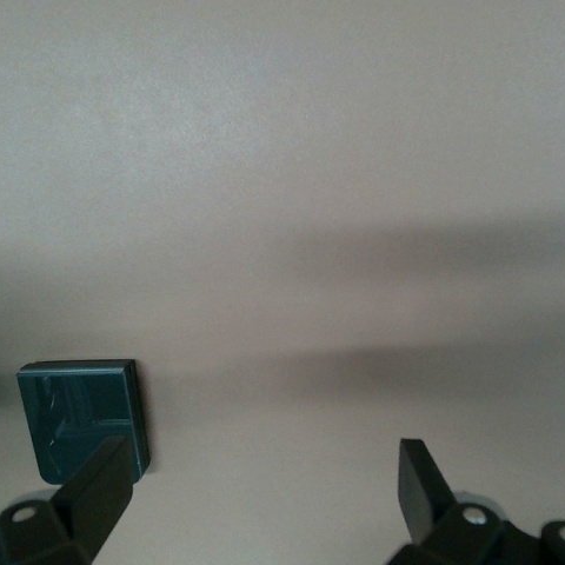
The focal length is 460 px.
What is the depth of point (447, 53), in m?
0.24
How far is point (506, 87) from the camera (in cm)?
24.1
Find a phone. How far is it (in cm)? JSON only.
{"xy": [81, 417], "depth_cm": 28.8}
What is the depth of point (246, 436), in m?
0.30
